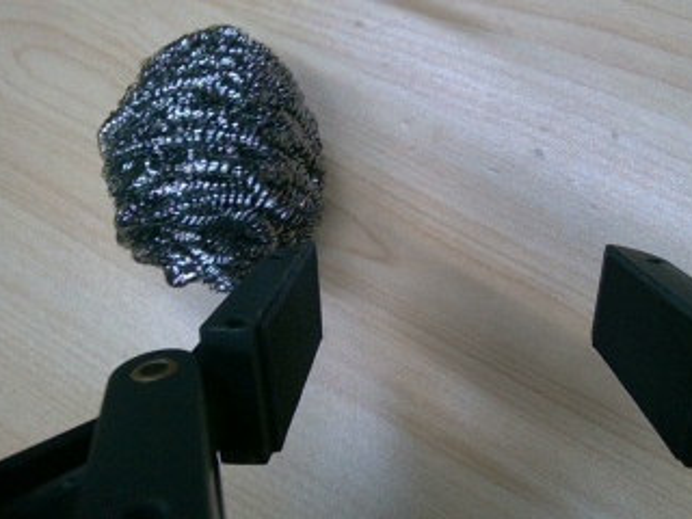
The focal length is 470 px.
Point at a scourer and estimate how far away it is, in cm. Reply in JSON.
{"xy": [210, 143], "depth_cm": 10.1}
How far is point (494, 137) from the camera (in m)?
0.14
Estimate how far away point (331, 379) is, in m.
0.14
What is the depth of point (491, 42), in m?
0.14
